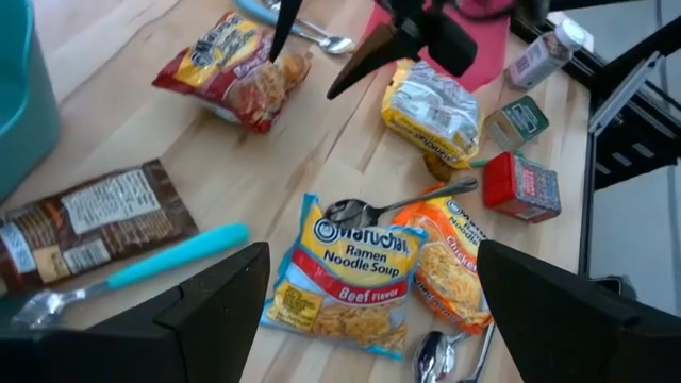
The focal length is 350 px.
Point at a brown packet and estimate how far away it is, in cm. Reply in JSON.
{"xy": [119, 216], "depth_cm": 27.1}
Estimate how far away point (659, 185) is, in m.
2.215
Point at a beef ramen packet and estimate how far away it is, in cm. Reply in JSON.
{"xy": [346, 267], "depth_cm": 27.4}
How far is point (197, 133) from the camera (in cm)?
33.2
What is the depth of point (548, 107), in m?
0.572
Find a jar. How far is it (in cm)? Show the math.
Position in the image: (547, 54)
Endpoints: (534, 41), (557, 69)
Size in the image = sqrt((557 - 534)**2 + (69 - 41)**2) = 36 px
True size ~ 5.3 cm
Distance = focal length * true size / size in the image = 350 * 5.3 / 36 = 51.5 cm
